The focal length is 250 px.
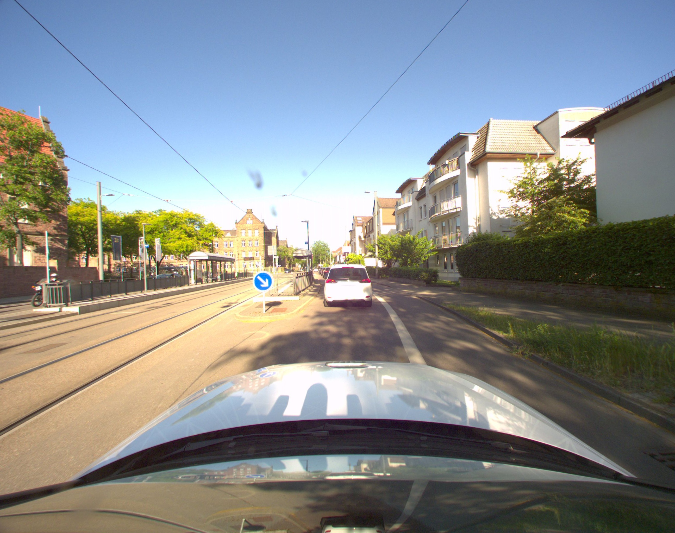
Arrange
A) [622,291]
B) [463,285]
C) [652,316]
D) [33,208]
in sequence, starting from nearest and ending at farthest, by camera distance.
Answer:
[652,316] → [622,291] → [463,285] → [33,208]

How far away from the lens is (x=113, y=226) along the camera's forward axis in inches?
1790

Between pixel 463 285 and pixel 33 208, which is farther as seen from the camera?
pixel 33 208

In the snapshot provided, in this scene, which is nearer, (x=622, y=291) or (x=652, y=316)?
(x=652, y=316)

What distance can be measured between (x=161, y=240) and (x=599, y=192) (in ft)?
177

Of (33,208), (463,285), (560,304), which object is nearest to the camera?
(560,304)

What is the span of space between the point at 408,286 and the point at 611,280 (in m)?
11.6

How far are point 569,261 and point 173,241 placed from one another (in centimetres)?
5461

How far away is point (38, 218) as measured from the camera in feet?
76.5

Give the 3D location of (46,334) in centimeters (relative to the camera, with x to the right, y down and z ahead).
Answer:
(-799, 185, 681)

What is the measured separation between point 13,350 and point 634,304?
45.4 ft

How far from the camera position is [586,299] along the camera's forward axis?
22.7 ft

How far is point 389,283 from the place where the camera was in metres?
20.4

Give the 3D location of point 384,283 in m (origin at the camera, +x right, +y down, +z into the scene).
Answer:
(3.56, 1.52, 21.40)

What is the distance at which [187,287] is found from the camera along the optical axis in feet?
65.6

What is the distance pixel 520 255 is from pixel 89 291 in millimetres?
19168

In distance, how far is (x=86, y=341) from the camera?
581 cm

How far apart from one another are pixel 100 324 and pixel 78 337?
168 cm

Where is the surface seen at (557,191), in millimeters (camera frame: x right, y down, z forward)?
(10899, -3681, 12780)

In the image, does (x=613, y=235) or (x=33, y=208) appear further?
(x=33, y=208)

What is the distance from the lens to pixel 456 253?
12889 millimetres

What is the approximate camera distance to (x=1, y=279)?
16.7m

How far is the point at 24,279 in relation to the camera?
18.3m
